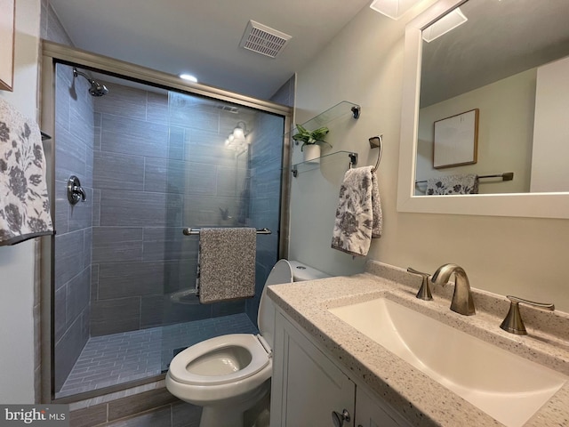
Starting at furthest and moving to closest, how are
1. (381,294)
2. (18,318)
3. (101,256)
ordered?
(101,256)
(18,318)
(381,294)

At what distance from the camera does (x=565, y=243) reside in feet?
1.82

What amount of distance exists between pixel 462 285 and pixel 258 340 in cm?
113

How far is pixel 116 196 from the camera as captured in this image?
2.01m

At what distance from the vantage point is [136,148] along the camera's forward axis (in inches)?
81.1

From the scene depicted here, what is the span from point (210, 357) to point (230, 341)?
0.14 metres

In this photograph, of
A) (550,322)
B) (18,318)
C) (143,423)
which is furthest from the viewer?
(143,423)

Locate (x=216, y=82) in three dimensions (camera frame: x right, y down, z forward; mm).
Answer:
(-573, -1105, 1913)

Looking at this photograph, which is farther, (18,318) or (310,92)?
(310,92)

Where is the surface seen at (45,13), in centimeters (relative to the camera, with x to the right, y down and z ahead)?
(-123, -103, 117)

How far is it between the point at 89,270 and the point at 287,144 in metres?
1.98

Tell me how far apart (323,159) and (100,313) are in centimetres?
227

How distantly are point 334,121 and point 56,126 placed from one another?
1574mm

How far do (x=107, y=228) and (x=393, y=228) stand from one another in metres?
2.27

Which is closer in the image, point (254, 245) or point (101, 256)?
point (254, 245)

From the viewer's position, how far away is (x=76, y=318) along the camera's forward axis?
1.66 m

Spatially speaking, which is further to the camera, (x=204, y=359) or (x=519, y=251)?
(x=204, y=359)

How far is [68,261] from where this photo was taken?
1.49 meters

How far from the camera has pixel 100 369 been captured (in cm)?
158

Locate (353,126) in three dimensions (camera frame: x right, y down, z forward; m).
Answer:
(0.37, -0.46, 1.20)

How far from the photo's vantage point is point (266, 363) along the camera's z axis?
116cm

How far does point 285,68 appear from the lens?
66.2 inches

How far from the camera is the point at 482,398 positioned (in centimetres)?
53
